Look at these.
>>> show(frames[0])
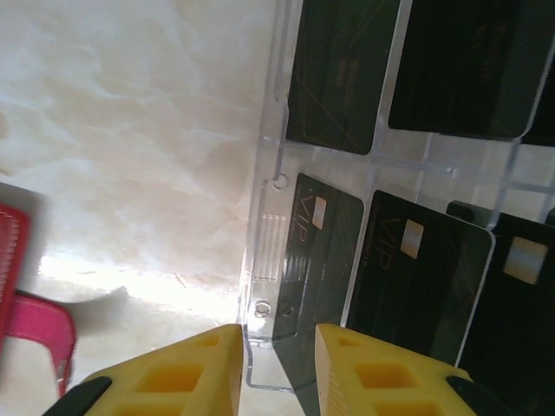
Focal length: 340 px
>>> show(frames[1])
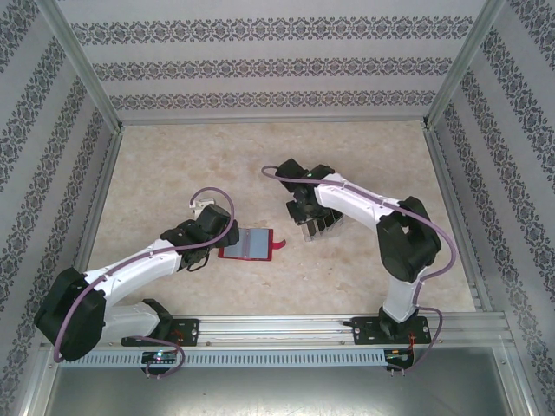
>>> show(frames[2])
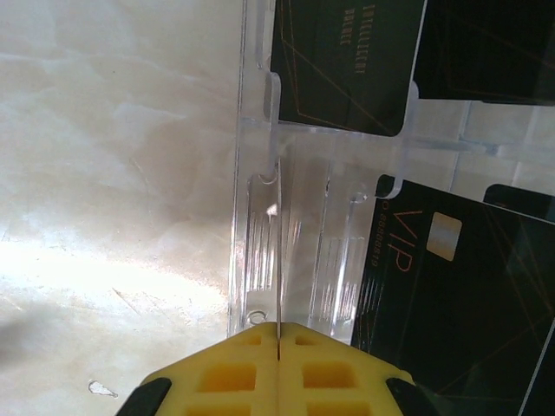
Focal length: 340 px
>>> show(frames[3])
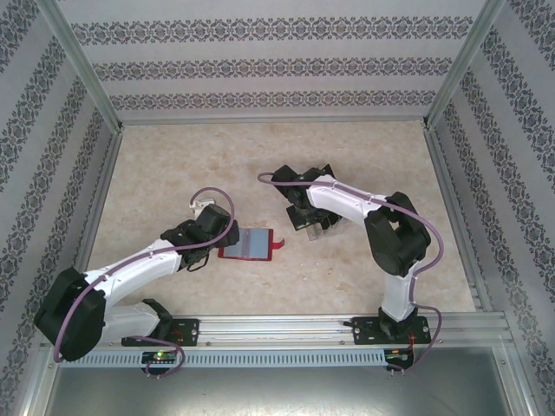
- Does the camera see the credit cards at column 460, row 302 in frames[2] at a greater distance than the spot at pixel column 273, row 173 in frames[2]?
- no
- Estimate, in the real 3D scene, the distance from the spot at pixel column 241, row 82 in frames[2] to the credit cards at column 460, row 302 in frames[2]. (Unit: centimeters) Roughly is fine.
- 9 centimetres
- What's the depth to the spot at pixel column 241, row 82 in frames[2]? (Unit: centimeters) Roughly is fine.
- 11 centimetres
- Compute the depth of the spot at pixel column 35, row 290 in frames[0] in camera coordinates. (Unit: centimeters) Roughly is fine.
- 15 centimetres
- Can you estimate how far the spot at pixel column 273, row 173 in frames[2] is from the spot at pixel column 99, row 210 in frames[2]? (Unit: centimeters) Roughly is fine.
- 6 centimetres
